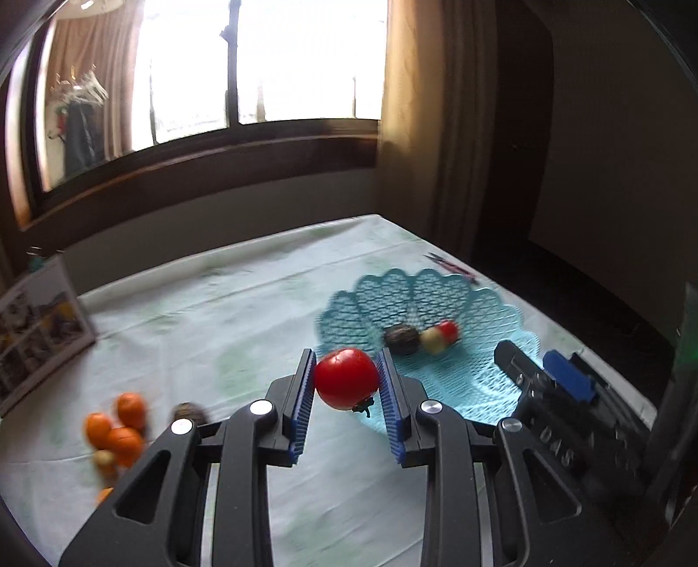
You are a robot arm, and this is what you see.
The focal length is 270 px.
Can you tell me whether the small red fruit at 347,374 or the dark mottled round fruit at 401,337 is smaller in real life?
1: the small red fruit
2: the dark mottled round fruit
1
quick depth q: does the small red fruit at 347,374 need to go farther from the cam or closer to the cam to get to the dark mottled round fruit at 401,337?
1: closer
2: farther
2
